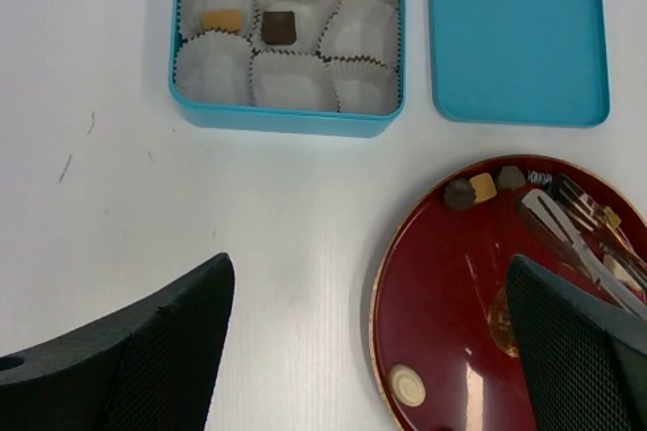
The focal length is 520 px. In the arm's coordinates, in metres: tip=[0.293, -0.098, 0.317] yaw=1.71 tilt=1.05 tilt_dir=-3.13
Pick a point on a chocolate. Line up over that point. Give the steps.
Chocolate: pixel (278, 23)
Where the gripper would land: (294, 281)
Error right in the image ≈ -0.022 m
Error up in the image ≈ 0.218 m
Image right, in the arm's axes = (cos(yaw), sin(yaw)) = (cos(1.71), sin(1.71)) = (-0.139, 0.990)
Image up, in the arm's axes = (-sin(yaw), cos(yaw)) = (-0.990, -0.139)
Move = error right × image right + error up × image up = -0.022 × (-0.139, 0.990) + 0.218 × (-0.990, -0.139) = (-0.213, -0.052) m
Target = tip + move = (0.293, -0.098) + (-0.213, -0.052) = (0.080, -0.150) m
Distance to move = √((-0.213)² + (-0.052)²) = 0.219 m
Lined up already (within 0.02 m)? 0.219 ≥ 0.02, so no
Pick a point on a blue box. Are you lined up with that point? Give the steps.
Blue box: pixel (235, 116)
Where the gripper would land: (294, 281)
Error right in the image ≈ -0.053 m
Error up in the image ≈ 0.127 m
Image right, in the arm's axes = (cos(yaw), sin(yaw)) = (cos(1.71), sin(1.71)) = (-0.139, 0.990)
Image up, in the arm's axes = (-sin(yaw), cos(yaw)) = (-0.990, -0.139)
Move = error right × image right + error up × image up = -0.053 × (-0.139, 0.990) + 0.127 × (-0.990, -0.139) = (-0.118, -0.070) m
Target = tip + move = (0.293, -0.098) + (-0.118, -0.070) = (0.175, -0.168) m
Distance to move = √((-0.118)² + (-0.070)²) = 0.137 m
Lined up (within 0.02 m)? 0.137 ≥ 0.02, so no
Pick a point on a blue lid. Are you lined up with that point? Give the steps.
Blue lid: pixel (515, 9)
Where the gripper would land: (294, 281)
Error right in the image ≈ 0.212 m
Error up in the image ≈ 0.270 m
Image right, in the arm's axes = (cos(yaw), sin(yaw)) = (cos(1.71), sin(1.71)) = (-0.139, 0.990)
Image up, in the arm's axes = (-sin(yaw), cos(yaw)) = (-0.990, -0.139)
Move = error right × image right + error up × image up = 0.212 × (-0.139, 0.990) + 0.270 × (-0.990, -0.139) = (-0.297, 0.172) m
Target = tip + move = (0.293, -0.098) + (-0.297, 0.172) = (-0.004, 0.074) m
Distance to move = √((-0.297)² + 0.172²) = 0.343 m
Lined up (within 0.02 m)? 0.343 ≥ 0.02, so no
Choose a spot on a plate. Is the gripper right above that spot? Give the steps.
Plate: pixel (439, 310)
Where the gripper would land: (294, 281)
Error right in the image ≈ 0.128 m
Error up in the image ≈ -0.025 m
Image right, in the arm's axes = (cos(yaw), sin(yaw)) = (cos(1.71), sin(1.71)) = (-0.139, 0.990)
Image up, in the arm's axes = (-sin(yaw), cos(yaw)) = (-0.990, -0.139)
Move = error right × image right + error up × image up = 0.128 × (-0.139, 0.990) + (-0.025) × (-0.990, -0.139) = (0.007, 0.130) m
Target = tip + move = (0.293, -0.098) + (0.007, 0.130) = (0.300, 0.032) m
Distance to move = √(0.007² + 0.130²) = 0.130 m
Lined up (within 0.02 m)? 0.130 ≥ 0.02, so no
